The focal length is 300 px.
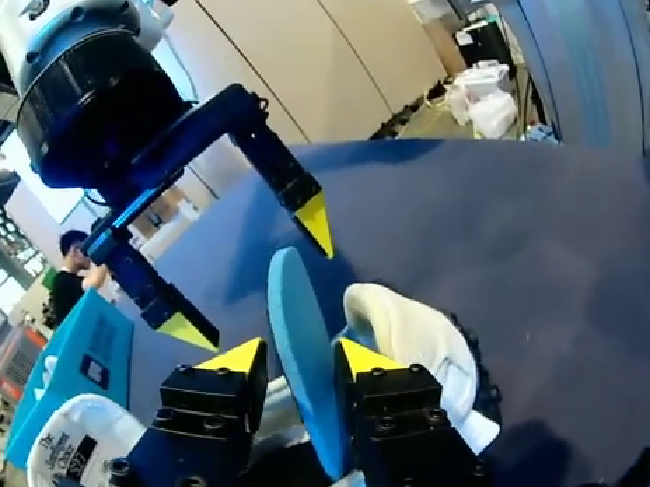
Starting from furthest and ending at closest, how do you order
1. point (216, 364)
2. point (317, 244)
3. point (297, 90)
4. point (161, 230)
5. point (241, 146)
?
point (297, 90) > point (161, 230) > point (317, 244) > point (241, 146) > point (216, 364)

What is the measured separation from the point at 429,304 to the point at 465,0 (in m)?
2.65

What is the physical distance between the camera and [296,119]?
206.1 cm

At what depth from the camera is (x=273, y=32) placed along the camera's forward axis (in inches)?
68.08

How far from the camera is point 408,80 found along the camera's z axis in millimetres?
2332

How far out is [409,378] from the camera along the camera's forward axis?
8.5cm

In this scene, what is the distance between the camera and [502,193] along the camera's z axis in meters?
0.26

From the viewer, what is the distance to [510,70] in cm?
177.0

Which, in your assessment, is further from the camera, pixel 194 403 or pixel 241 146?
pixel 241 146

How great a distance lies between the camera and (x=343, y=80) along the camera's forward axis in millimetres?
2102

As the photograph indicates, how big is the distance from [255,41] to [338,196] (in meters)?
1.91

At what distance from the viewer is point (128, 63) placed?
0.269 ft

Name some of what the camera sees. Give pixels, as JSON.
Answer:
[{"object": "insole", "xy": [301, 347]}]

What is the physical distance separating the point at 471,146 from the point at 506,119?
1.64 m

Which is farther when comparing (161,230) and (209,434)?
(161,230)

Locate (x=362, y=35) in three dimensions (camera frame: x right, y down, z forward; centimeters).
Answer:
(34.3, -170.7, 200.1)

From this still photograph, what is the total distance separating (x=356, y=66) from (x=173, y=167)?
2.44 metres

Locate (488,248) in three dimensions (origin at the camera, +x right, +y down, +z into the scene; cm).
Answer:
(14.3, 0.6, 23.1)
